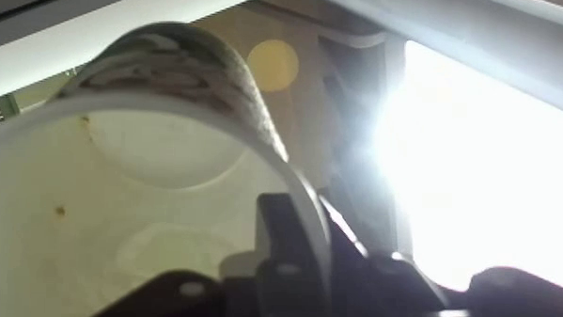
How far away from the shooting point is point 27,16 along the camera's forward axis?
1.298 m

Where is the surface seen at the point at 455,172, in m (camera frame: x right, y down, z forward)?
(0.685, 0.057, 2.921)

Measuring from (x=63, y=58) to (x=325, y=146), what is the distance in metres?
2.743

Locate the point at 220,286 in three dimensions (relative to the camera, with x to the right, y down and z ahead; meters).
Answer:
(-0.011, 0.023, 0.122)

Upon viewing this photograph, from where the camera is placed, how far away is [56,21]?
1.309 metres

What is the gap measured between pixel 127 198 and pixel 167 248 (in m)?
0.019

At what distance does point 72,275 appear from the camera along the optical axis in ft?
0.592

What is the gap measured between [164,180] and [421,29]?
1.218 meters

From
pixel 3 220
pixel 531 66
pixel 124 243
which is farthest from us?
pixel 531 66

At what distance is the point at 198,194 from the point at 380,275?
0.085 metres

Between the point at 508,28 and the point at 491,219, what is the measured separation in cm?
155.5

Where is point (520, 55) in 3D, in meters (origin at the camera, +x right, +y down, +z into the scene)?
(0.391, -0.171, 1.230)

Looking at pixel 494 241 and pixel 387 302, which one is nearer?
pixel 387 302

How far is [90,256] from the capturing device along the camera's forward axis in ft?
0.608

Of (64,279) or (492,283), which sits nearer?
(492,283)

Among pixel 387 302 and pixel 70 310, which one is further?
pixel 70 310

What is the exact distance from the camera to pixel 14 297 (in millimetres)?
166

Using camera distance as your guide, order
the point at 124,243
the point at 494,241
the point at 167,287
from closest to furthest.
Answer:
the point at 167,287, the point at 124,243, the point at 494,241

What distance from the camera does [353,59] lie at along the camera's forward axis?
3.927 metres

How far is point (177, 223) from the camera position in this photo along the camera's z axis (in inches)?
7.80

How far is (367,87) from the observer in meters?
4.002

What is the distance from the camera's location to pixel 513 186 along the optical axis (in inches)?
100.16

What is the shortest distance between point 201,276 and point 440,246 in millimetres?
3097
